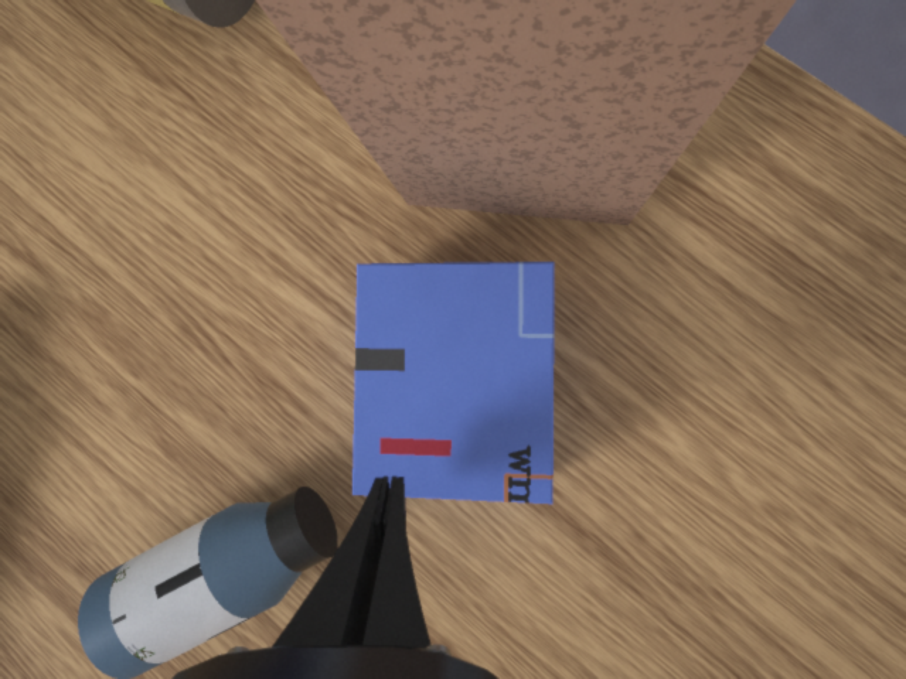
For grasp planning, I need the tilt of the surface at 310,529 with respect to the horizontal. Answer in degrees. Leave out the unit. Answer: 90
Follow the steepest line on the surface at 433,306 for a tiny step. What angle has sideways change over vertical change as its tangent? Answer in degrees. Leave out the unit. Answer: 90
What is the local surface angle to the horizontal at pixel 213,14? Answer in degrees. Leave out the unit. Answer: 90
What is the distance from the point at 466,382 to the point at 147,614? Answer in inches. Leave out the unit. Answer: 6
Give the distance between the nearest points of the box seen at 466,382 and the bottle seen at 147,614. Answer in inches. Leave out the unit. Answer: 1
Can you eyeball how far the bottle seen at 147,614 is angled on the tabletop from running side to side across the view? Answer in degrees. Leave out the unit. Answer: 28
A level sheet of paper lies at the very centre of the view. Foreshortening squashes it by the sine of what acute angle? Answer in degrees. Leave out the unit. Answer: 82
